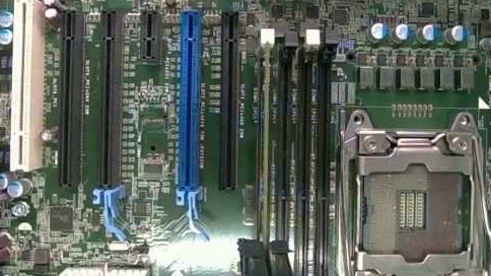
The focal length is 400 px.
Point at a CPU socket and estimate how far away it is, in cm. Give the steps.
Pixel: (420, 236)
Edge pixels: (345, 208), (488, 210)
Span in the image = √((488 − 345)² + (210 − 208)²) = 143 px
Actual span ≈ 7.4 cm
Depth = focal length × actual span / span in the image = 400 × 7.4 / 143 = 20.7 cm
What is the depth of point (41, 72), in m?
0.20
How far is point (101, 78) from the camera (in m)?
0.21
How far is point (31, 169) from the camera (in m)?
0.20
